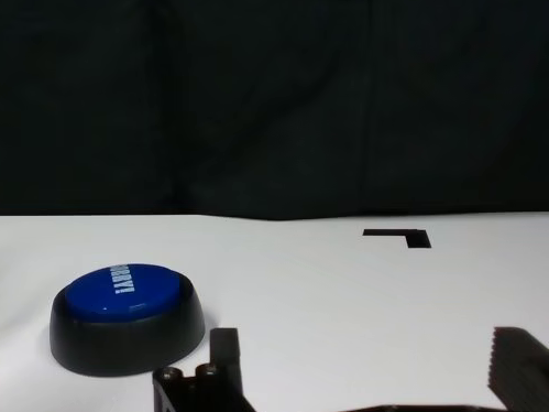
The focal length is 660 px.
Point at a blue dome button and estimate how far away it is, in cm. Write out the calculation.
Pixel: (129, 292)
Edge pixels: (65, 293), (179, 293)
Span in the image = 179 - 65 = 114 px
Physical span ≈ 6.4 cm
Distance from the camera = focal length * physical span / span in the image = 660 * 6.4 / 114 = 37.1 cm
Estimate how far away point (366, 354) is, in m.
0.35
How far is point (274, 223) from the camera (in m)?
0.56
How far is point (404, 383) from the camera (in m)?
0.32
